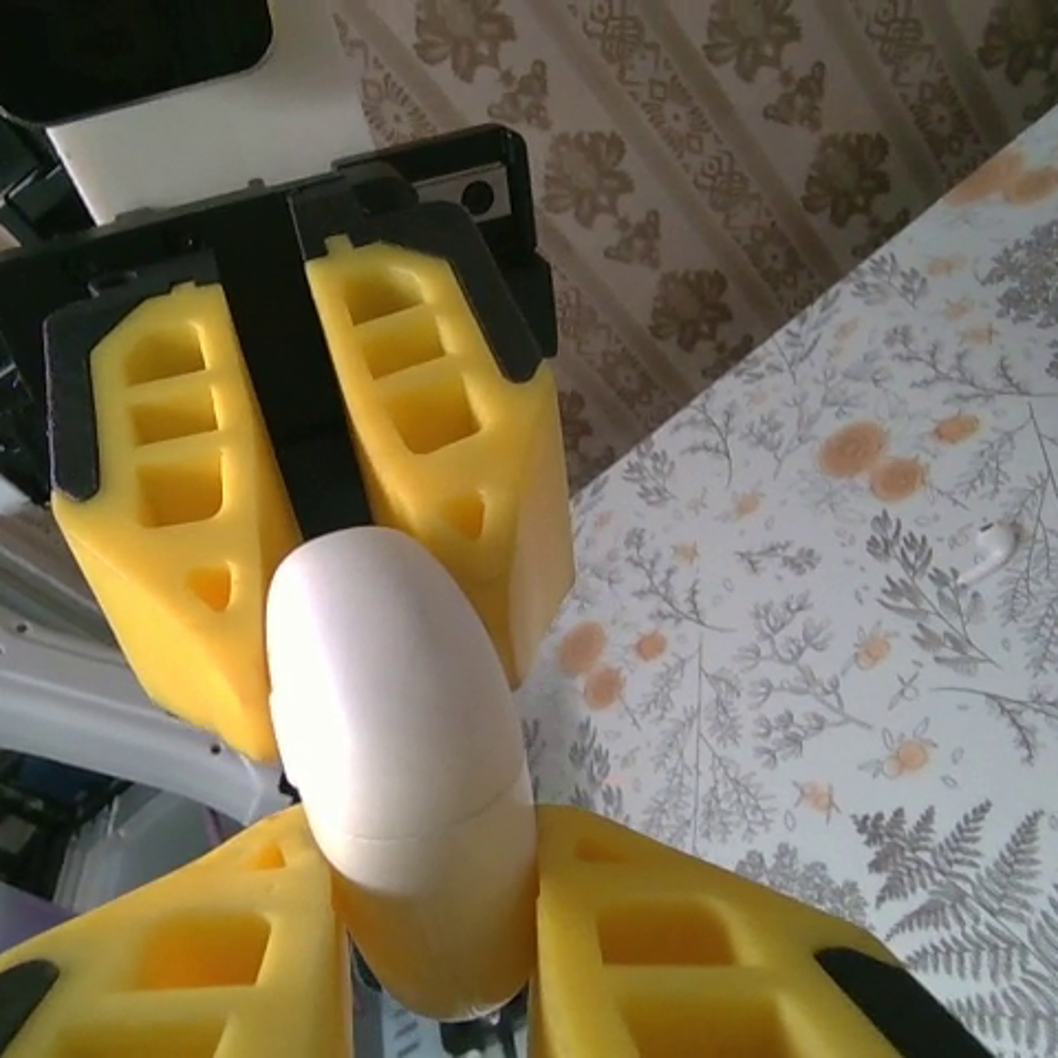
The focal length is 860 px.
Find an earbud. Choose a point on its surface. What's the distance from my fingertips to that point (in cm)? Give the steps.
Where the fingertips would meet: at (433, 856), depth ≈ 9.3 cm
Earbud: at (997, 541), depth ≈ 39.4 cm
Forward = object depth - fingertip depth = 39.4 - 9.3 = 30.1 cm
Right of the fingertips ≈ 26.5 cm
Down from the fingertips ≈ -3.0 cm
Total distance = √(forward² + right² + down²) = √(30.1² + 26.5² + (-3.0)²) = 40.2 cm
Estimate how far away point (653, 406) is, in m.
0.721
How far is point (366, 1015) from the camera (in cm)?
50.8
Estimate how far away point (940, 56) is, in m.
0.593
